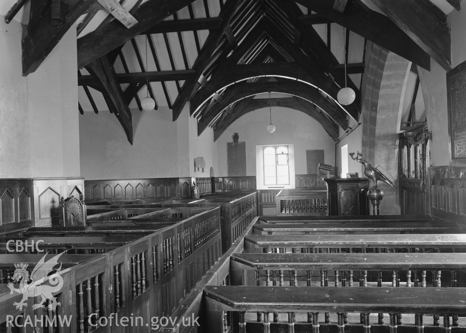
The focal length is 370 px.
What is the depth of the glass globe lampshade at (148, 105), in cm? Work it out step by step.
Edges: (140, 104), (155, 104)
Actual size ≈ 30.7 cm
Size in the image = 155 - 140 = 15 px
Depth = focal length * actual size / size in the image = 370 * 30.7 / 15 = 757.3 cm
